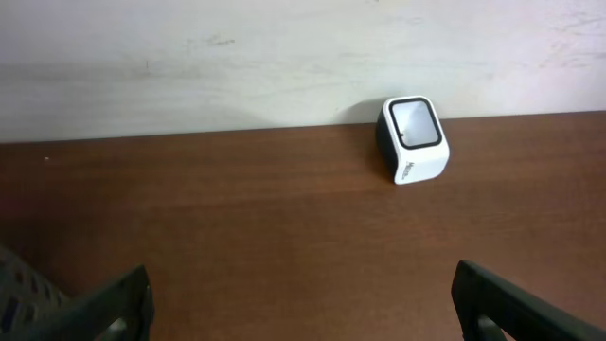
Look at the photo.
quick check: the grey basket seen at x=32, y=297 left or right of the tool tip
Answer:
left
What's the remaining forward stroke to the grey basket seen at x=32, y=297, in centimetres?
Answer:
10.4
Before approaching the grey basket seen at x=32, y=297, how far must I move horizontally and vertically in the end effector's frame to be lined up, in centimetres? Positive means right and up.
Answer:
-21.8, -12.7
